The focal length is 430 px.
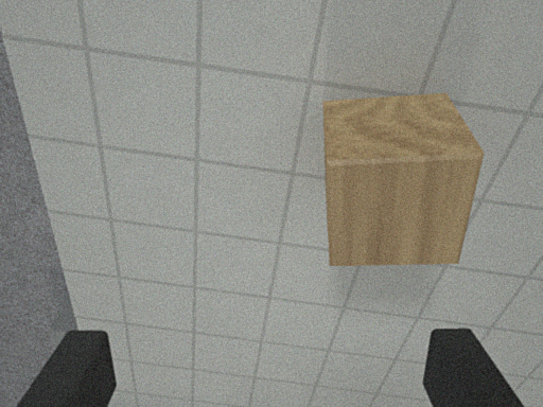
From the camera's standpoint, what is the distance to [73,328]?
4.727 ft

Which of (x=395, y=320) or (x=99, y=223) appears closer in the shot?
(x=99, y=223)

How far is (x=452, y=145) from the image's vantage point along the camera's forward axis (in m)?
0.143

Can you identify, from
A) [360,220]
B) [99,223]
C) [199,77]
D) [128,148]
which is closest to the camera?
[360,220]

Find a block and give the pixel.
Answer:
(398,179)

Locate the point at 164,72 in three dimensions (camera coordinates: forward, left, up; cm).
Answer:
(18.0, 4.5, 5.5)

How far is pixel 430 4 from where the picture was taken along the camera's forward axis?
0.157 meters

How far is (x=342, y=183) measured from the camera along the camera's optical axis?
0.147 metres

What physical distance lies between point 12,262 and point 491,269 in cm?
170.2

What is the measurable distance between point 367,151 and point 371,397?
250 millimetres

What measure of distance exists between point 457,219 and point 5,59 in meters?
1.244

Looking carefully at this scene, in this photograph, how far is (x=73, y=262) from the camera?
25.6cm

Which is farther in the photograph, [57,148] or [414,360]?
[414,360]

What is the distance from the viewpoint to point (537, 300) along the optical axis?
24.8cm

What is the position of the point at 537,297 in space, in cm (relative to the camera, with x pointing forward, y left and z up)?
(24.7, -15.4, -5.4)

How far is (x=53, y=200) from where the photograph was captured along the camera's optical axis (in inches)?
8.95

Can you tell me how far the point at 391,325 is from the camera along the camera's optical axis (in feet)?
0.892

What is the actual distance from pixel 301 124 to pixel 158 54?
67 millimetres
